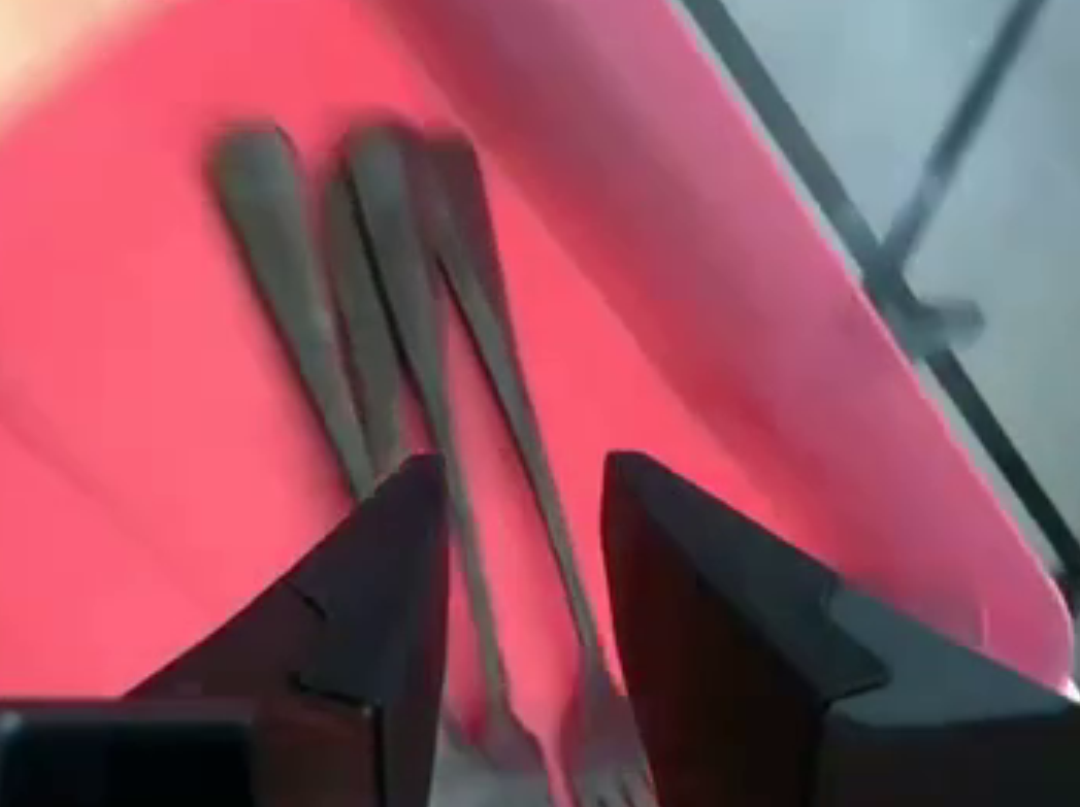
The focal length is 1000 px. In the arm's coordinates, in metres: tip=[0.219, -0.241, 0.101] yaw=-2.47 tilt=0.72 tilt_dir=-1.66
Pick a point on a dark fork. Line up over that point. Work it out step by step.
Dark fork: pixel (604, 759)
Where the gripper would land: (213, 472)
Gap right in the picture: about 0.100 m
Gap up in the picture: about -0.070 m
Picture right, in the arm's axes = (cos(yaw), sin(yaw)) = (cos(-2.47), sin(-2.47)) = (-0.783, -0.622)
Picture up, in the arm's axes = (-sin(yaw), cos(yaw)) = (0.622, -0.783)
Move = gap right * picture right + gap up * picture up = 0.100 * (-0.783, -0.622) + (-0.070) * (0.622, -0.783) = (-0.122, -0.007) m
Goal = tip + move = (0.219, -0.241) + (-0.122, -0.007) = (0.097, -0.248) m
Distance to move = sqrt((-0.122)^2 + (-0.007)^2) = 0.122 m
Lined up before moving (within 0.02 m)? 0.122 >= 0.02, so no
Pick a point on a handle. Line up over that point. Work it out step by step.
Handle: pixel (252, 162)
Where the gripper would land: (213, 472)
Gap right in the picture: about 0.005 m
Gap up in the picture: about 0.064 m
Picture right, in the arm's axes = (cos(yaw), sin(yaw)) = (cos(-2.47), sin(-2.47)) = (-0.783, -0.622)
Picture up, in the arm's axes = (-sin(yaw), cos(yaw)) = (0.622, -0.783)
Move = gap right * picture right + gap up * picture up = 0.005 * (-0.783, -0.622) + 0.064 * (0.622, -0.783) = (0.036, -0.053) m
Goal = tip + move = (0.219, -0.241) + (0.036, -0.053) = (0.255, -0.294) m
Distance to move = sqrt(0.036^2 + (-0.053)^2) = 0.064 m
Lined up before moving (within 0.02 m)? 0.064 >= 0.02, so no
